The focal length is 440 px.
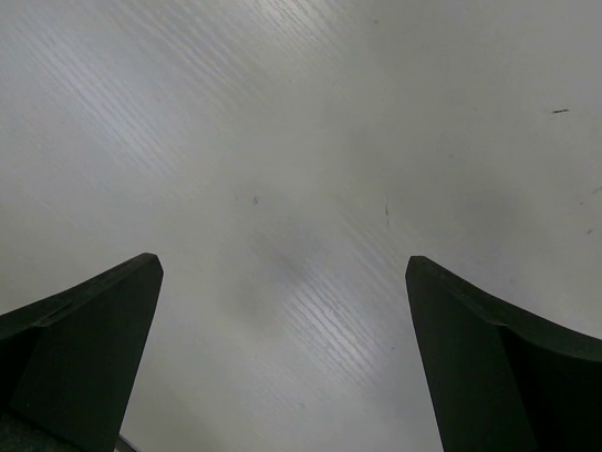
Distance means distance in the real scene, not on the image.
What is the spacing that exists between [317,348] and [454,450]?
0.535ft

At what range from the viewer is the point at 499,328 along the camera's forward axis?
0.280ft

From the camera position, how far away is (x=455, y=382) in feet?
0.344

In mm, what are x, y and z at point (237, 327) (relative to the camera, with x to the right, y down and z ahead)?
(-39, 62, 267)

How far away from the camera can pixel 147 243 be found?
25.3 centimetres

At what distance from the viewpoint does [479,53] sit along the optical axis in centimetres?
20.1

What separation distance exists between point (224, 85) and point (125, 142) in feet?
0.209

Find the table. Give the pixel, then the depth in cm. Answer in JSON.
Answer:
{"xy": [289, 112], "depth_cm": 22.0}

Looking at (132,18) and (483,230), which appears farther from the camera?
(483,230)

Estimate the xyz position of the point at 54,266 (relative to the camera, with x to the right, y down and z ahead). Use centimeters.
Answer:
(-15.1, 2.5, 26.5)

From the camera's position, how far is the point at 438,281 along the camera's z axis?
0.117 meters

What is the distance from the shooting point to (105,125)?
231 mm

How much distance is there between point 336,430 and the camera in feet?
0.943

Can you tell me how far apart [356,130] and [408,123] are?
26mm

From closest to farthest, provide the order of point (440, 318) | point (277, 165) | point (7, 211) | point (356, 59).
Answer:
point (440, 318) < point (356, 59) < point (277, 165) < point (7, 211)

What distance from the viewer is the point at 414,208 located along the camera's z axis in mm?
231

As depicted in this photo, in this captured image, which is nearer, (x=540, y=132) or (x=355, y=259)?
(x=540, y=132)
